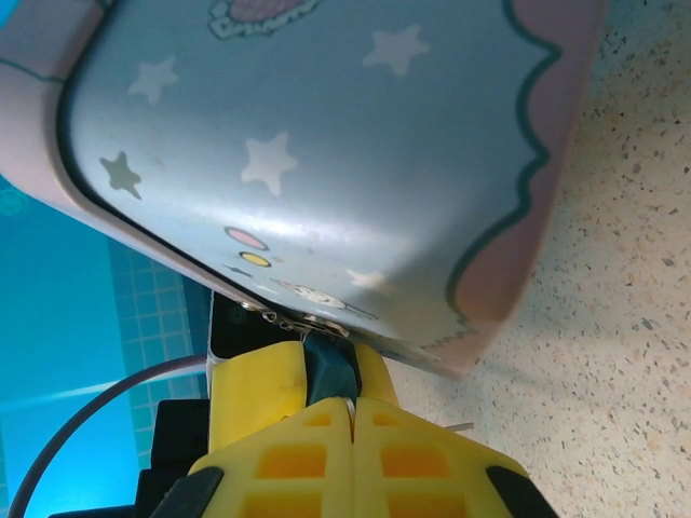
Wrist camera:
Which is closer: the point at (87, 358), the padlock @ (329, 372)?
padlock @ (329, 372)
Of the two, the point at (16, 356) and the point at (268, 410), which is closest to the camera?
point at (268, 410)
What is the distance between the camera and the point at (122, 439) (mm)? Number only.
669
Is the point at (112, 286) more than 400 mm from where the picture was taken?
yes
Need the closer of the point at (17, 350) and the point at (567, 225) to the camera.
point at (567, 225)
